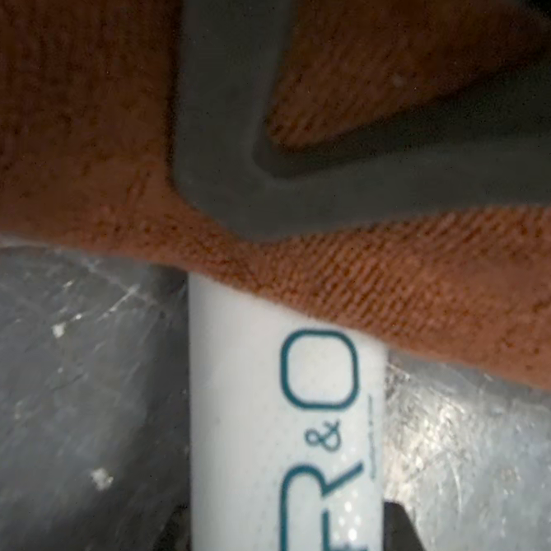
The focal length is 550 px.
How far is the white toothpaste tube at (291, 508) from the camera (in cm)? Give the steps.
Actual span ≈ 2.8 cm
Edge pixels: (190, 508), (383, 508)
Apparent span = 383 - 190 = 193 px
Depth = focal length * actual span / apparent span = 550 * 2.8 / 193 = 8.0 cm
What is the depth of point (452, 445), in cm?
11.6
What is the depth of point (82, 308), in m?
0.103
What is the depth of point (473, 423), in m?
0.118
